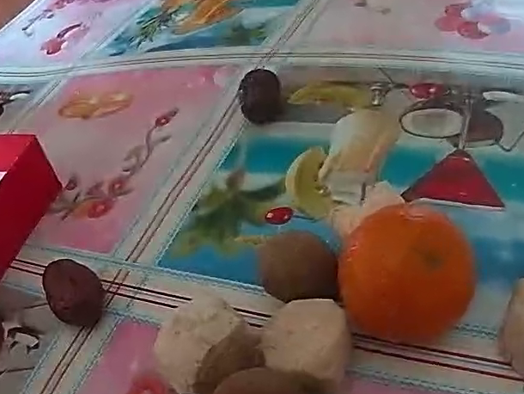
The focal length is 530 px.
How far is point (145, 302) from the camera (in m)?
0.171
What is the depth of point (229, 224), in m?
0.184
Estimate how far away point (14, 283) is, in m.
0.194
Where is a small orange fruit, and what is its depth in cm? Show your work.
Pixel: (407, 271)
Edge pixels: (407, 204), (407, 342)
Size in the image = 342 - 204 = 138 px
True size ≈ 3.5 cm
Distance = focal length · true size / size in the image = 530 · 3.5 / 138 = 13.4 cm
